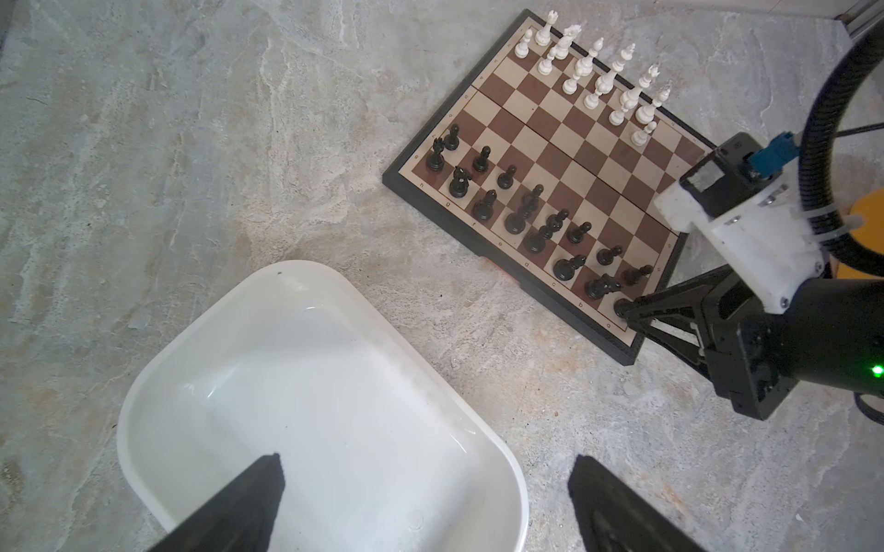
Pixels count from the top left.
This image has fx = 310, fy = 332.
If you push the black rook sideways from its left side, as seen from the camera, does it move toward the gripper or away from the gripper? -> away from the gripper
With col = 1 - int(2 * x / width), which index would the black rook get, column 0 or column 1? -> column 0
